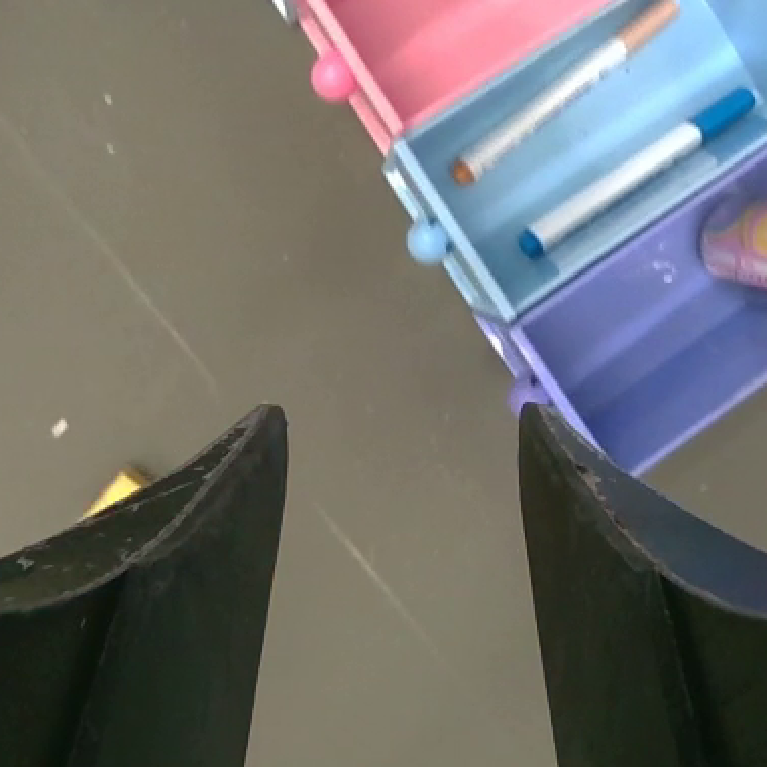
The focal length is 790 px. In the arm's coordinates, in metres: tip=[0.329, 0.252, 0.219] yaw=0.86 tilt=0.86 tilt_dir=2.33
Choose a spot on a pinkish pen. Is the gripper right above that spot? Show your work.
Pinkish pen: pixel (568, 87)
Spot straight below the gripper: (357, 351)
Gap right in the image ≈ 0.089 m
Gap up in the image ≈ 0.115 m
Image right, in the arm's axes = (cos(yaw), sin(yaw)) = (cos(0.86), sin(0.86)) = (0.652, 0.758)
Image up, in the arm's axes = (-sin(yaw), cos(yaw)) = (-0.758, 0.652)
Move = gap right · image right + gap up · image up = 0.089 · (0.652, 0.758) + 0.115 · (-0.758, 0.652) = (-0.029, 0.142) m
Goal = tip + move = (0.329, 0.252) + (-0.029, 0.142) = (0.300, 0.394) m
Length of the move = √((-0.029)² + 0.142²) = 0.145 m
Lined up (within 0.02 m)? 0.145 ≥ 0.02, so no
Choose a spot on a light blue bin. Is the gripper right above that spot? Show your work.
Light blue bin: pixel (763, 13)
Spot straight below the gripper: (357, 351)
Gap right in the image ≈ 0.164 m
Gap up in the image ≈ 0.142 m
Image right, in the arm's axes = (cos(yaw), sin(yaw)) = (cos(0.86), sin(0.86)) = (0.652, 0.758)
Image up, in the arm's axes = (-sin(yaw), cos(yaw)) = (-0.758, 0.652)
Move = gap right · image right + gap up · image up = 0.164 · (0.652, 0.758) + 0.142 · (-0.758, 0.652) = (-0.001, 0.217) m
Goal = tip + move = (0.329, 0.252) + (-0.001, 0.217) = (0.328, 0.469) m
Length of the move = √((-0.001)² + 0.217²) = 0.217 m
Lined up (within 0.02 m)? 0.217 ≥ 0.02, so no
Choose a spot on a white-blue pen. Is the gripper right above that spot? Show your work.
White-blue pen: pixel (636, 172)
Spot straight below the gripper: (357, 351)
Gap right in the image ≈ 0.121 m
Gap up in the image ≈ 0.079 m
Image right, in the arm's axes = (cos(yaw), sin(yaw)) = (cos(0.86), sin(0.86)) = (0.652, 0.758)
Image up, in the arm's axes = (-sin(yaw), cos(yaw)) = (-0.758, 0.652)
Move = gap right · image right + gap up · image up = 0.121 · (0.652, 0.758) + 0.079 · (-0.758, 0.652) = (0.019, 0.143) m
Goal = tip + move = (0.329, 0.252) + (0.019, 0.143) = (0.348, 0.395) m
Length of the move = √(0.019² + 0.143²) = 0.144 m
Lined up (within 0.02 m)? 0.144 ≥ 0.02, so no
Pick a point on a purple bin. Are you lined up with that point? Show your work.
Purple bin: pixel (665, 358)
Spot straight below the gripper: (357, 351)
Gap right in the image ≈ 0.140 m
Gap up in the image ≈ -0.003 m
Image right, in the arm's axes = (cos(yaw), sin(yaw)) = (cos(0.86), sin(0.86)) = (0.652, 0.758)
Image up, in the arm's axes = (-sin(yaw), cos(yaw)) = (-0.758, 0.652)
Move = gap right · image right + gap up · image up = 0.140 · (0.652, 0.758) + (-0.003) · (-0.758, 0.652) = (0.094, 0.104) m
Goal = tip + move = (0.329, 0.252) + (0.094, 0.104) = (0.423, 0.356) m
Length of the move = √(0.094² + 0.104²) = 0.140 m
Lined up (within 0.02 m)? 0.140 ≥ 0.02, so no
